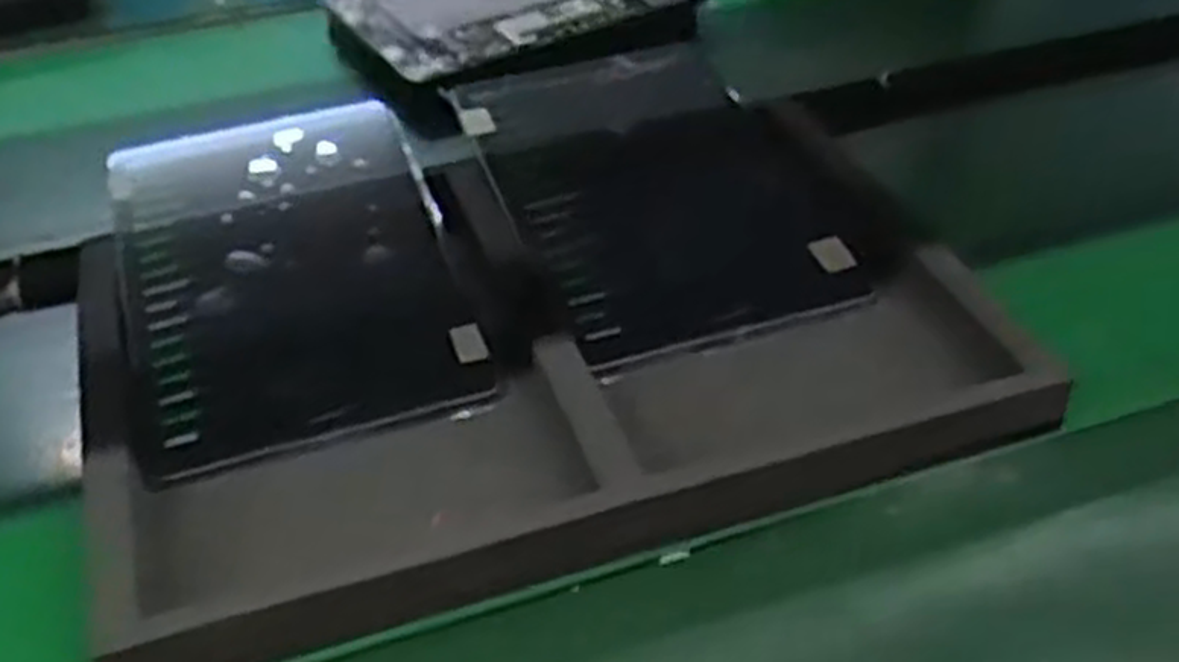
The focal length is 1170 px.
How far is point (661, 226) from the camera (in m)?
0.666
